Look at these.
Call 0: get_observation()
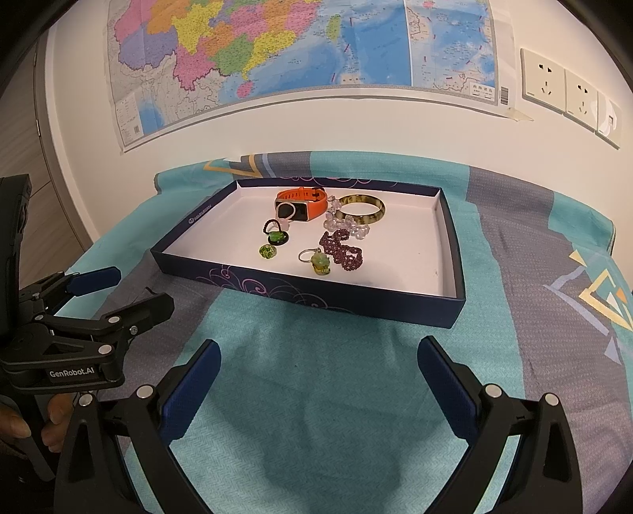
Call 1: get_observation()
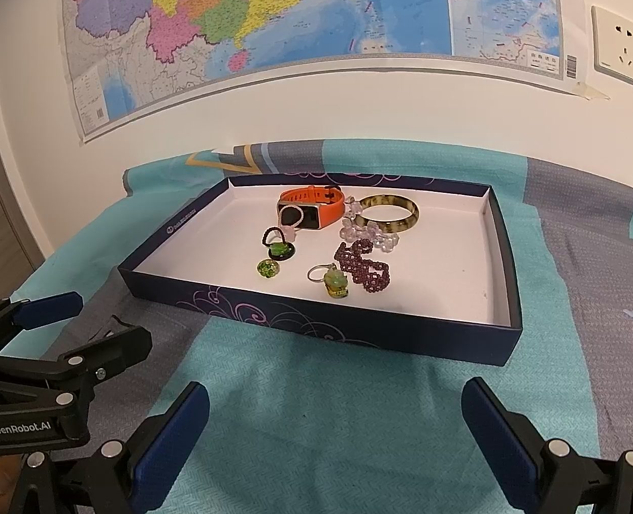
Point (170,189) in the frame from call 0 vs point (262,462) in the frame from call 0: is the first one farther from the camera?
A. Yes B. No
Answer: A.
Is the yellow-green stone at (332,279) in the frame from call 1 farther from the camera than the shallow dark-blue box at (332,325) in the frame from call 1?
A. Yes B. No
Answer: A.
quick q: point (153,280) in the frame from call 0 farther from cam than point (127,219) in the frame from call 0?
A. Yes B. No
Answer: B.
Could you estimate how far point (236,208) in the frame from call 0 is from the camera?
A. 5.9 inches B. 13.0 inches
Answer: B.
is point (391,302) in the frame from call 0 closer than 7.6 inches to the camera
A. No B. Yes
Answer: B.
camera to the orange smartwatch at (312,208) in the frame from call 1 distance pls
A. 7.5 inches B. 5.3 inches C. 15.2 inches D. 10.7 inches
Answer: D.
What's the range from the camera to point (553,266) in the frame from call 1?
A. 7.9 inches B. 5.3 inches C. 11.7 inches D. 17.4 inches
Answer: A.
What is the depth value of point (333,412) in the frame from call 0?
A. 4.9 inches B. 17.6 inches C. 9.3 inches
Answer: A.
